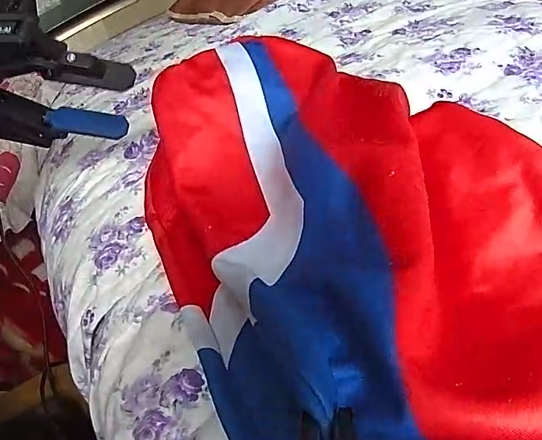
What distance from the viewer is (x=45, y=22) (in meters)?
1.62

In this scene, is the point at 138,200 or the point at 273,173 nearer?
the point at 273,173

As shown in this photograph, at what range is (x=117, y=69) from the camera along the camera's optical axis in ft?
0.85

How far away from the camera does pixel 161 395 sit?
193 mm

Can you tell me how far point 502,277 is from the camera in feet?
0.48

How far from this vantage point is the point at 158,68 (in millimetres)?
648

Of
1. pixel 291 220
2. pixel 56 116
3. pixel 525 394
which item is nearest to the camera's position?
pixel 525 394

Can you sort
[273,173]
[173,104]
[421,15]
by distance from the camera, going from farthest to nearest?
[421,15], [173,104], [273,173]

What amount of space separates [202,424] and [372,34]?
0.42 meters

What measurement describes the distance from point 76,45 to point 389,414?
1795mm

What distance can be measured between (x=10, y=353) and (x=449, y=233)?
29.28 inches

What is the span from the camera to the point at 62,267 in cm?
32.2

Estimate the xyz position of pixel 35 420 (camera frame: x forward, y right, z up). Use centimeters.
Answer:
(31.4, -18.6, -14.4)

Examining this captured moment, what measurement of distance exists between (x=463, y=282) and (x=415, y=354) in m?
0.03

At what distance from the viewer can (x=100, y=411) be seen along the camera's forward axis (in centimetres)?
22.2

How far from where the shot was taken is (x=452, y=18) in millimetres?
446

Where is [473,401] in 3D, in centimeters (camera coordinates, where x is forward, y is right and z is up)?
(11.3, 5.4, -4.7)

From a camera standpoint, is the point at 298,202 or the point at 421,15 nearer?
the point at 298,202

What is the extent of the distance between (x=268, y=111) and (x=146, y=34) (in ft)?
2.65

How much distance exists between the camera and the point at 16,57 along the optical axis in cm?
23.3

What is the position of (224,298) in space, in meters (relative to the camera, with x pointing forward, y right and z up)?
(0.201, -0.020, -0.033)

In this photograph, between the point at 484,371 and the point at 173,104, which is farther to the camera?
the point at 173,104

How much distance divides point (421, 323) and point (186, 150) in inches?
6.44
